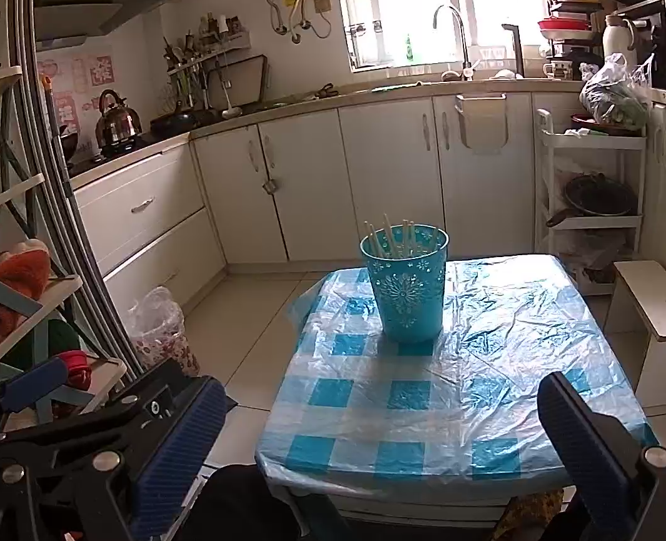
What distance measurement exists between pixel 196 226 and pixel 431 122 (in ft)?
3.893

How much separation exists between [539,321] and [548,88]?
41.81 inches

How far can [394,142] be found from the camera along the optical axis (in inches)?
57.49

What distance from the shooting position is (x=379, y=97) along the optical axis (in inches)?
54.69

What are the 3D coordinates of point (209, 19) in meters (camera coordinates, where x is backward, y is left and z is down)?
(-1.865, 0.792, -1.485)

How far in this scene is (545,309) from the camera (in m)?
0.608

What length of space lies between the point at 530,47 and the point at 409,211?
1.132m

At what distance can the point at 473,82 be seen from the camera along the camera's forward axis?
123.8cm

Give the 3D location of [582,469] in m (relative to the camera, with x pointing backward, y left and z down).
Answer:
(-0.076, -0.064, 0.053)

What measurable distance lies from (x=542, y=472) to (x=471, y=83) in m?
1.324

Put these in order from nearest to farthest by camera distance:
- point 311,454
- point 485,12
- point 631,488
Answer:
point 631,488
point 311,454
point 485,12

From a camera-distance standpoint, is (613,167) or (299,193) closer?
(613,167)

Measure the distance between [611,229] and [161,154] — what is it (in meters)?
1.878

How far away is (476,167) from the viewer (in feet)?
4.605

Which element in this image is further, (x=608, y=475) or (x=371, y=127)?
(x=371, y=127)

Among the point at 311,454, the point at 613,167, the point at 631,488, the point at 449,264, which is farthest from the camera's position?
the point at 613,167

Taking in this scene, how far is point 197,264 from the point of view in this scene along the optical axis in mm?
1817

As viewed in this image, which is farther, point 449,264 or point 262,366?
point 262,366

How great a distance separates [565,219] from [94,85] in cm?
235.7

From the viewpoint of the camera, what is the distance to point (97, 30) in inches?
59.15

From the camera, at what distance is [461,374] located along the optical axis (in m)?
0.525

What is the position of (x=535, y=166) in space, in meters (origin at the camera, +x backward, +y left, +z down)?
(-1.315, -0.782, -0.416)

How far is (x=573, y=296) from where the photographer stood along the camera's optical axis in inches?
24.22
